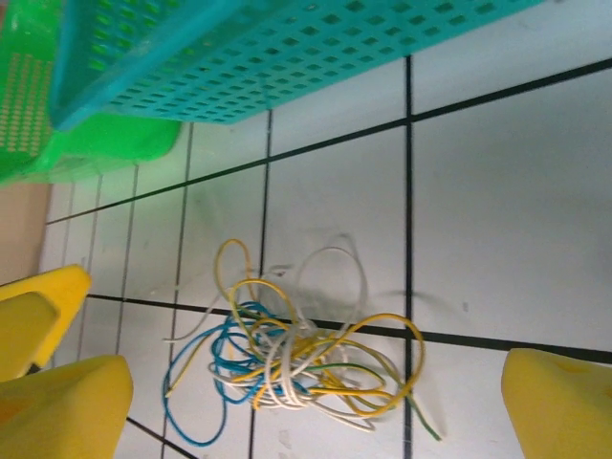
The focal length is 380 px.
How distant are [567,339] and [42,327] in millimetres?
195

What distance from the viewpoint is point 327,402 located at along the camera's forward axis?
189 mm

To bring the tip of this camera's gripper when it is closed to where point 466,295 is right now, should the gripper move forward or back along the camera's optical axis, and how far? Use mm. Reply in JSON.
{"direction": "forward", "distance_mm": 59}

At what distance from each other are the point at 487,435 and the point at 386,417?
0.04m

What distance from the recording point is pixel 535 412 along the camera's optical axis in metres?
0.08

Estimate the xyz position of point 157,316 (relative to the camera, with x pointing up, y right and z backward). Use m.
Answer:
(-0.069, -0.124, -0.315)

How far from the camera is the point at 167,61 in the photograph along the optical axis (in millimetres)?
158

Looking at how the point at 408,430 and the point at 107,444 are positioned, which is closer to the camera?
the point at 107,444

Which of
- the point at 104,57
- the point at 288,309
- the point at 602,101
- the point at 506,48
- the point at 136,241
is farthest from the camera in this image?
the point at 136,241

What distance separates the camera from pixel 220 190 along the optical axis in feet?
0.91

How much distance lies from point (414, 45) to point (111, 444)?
183 mm

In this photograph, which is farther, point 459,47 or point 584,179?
point 459,47

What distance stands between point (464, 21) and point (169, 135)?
25.0 centimetres

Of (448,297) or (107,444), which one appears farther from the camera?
(448,297)

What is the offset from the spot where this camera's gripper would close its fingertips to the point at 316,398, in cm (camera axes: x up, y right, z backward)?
(-4.3, 0.3, -8.3)

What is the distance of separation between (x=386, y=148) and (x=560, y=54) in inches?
3.02

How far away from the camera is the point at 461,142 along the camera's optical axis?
162mm

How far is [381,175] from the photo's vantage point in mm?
187

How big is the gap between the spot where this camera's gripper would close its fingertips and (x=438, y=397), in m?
0.09

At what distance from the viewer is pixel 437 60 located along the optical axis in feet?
0.57

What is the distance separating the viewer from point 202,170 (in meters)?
0.30

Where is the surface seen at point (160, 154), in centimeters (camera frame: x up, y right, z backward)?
(7.1, -13.0, -33.6)

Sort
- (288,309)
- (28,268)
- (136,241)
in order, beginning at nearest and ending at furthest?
(288,309) < (136,241) < (28,268)

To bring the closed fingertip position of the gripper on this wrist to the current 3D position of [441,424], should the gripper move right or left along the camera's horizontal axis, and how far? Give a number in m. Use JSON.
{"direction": "right", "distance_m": 0.053}

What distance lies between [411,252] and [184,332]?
0.19 meters

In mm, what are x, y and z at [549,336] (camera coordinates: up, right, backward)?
(-36, 86, -131)

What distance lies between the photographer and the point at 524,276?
5.47 inches
